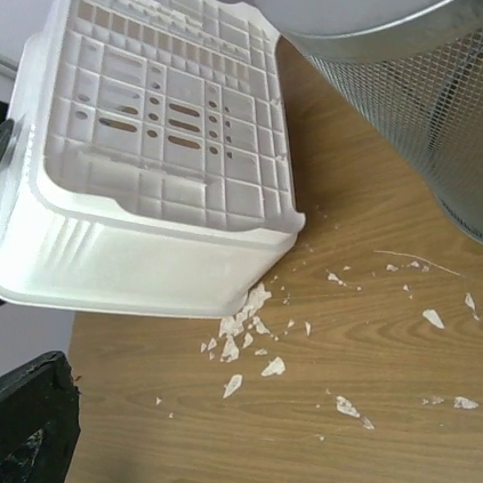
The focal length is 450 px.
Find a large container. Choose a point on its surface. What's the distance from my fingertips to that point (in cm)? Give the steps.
Where the fingertips would meet: at (288, 372), depth ≈ 9.6 cm
Large container: at (143, 196), depth ≈ 34.5 cm
Forward = object depth - fingertip depth = 34.5 - 9.6 = 24.9 cm
Right of the fingertips ≈ -11.1 cm
Down from the fingertips ≈ -5.0 cm
Distance = sqrt(forward^2 + right^2 + down^2) = sqrt(24.9^2 + (-11.1)^2 + (-5.0)^2) = 27.7 cm
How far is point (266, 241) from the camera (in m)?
0.398
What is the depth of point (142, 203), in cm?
34.2
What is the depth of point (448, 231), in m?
0.397
